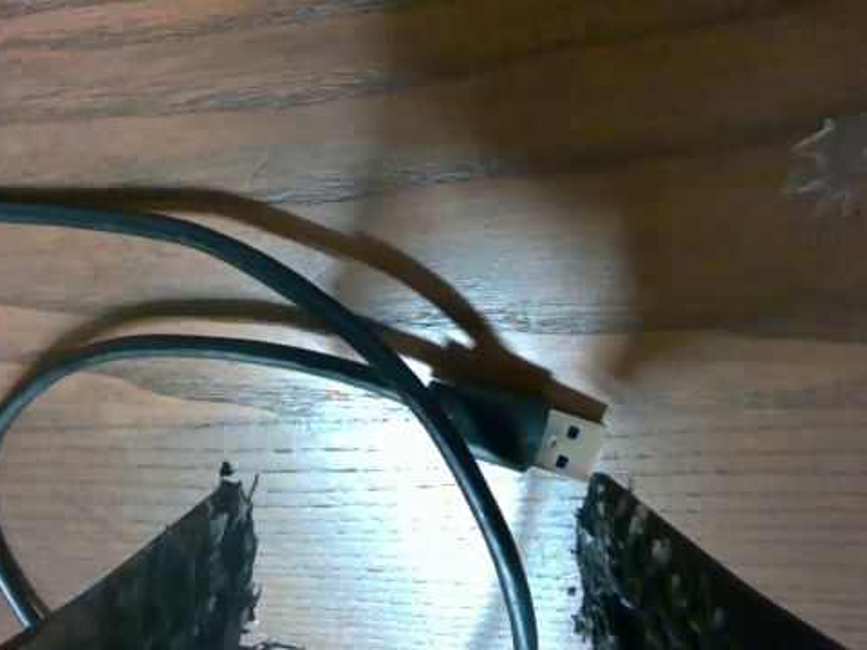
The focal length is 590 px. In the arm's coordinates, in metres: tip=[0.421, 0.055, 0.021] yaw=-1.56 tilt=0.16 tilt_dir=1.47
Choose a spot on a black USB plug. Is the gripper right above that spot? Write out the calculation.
Black USB plug: pixel (522, 436)
Spot straight below the gripper: (429, 430)
Error right in the picture ~ 0.019 m
Error up in the picture ~ 0.005 m
Picture right, in the arm's axes = (cos(yaw), sin(yaw)) = (cos(-1.56), sin(-1.56)) = (0.011, -1.000)
Picture up, in the arm's axes = (-sin(yaw), cos(yaw)) = (1.000, 0.011)
Move = error right * picture right + error up * picture up = 0.019 * (0.011, -1.000) + 0.005 * (1.000, 0.011) = (0.005, -0.019) m
Target = tip + move = (0.421, 0.055) + (0.005, -0.019) = (0.426, 0.036) m
Length of the move = sqrt(0.005**2 + (-0.019)**2) = 0.01965 m
Lined up (within 0.02 m)? 0.01965 < 0.02, so yes
